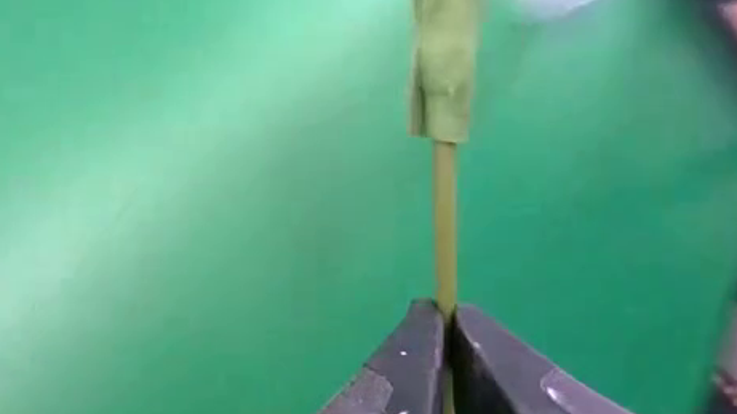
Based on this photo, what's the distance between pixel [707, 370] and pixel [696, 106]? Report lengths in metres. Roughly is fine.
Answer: 0.25
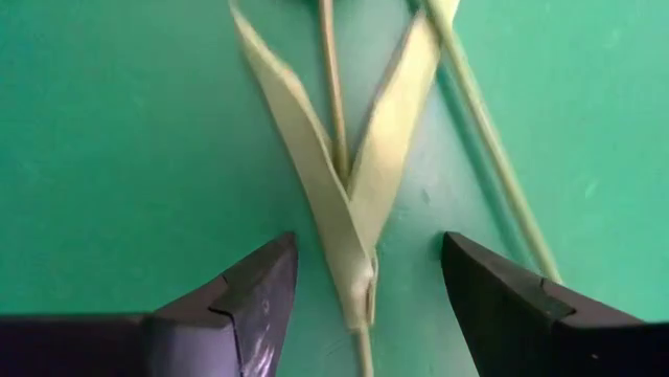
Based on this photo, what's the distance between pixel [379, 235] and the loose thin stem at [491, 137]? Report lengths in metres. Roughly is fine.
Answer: 0.05
